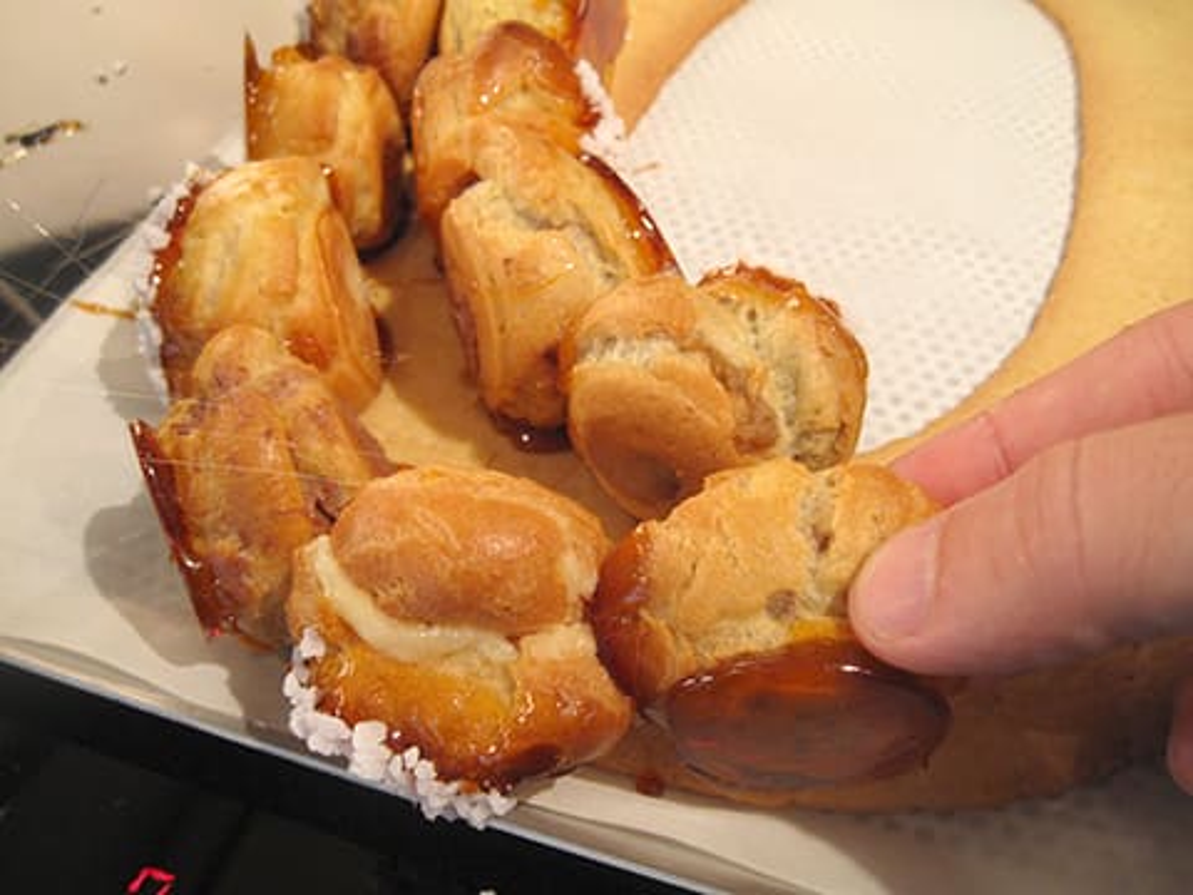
From the viewpoint of this photo, the caramel-glazed choux bun near (766, 630) is 7.7 in away.
Measured across, the caramel-glazed choux bun near (766, 630) comes to 1.7 in.
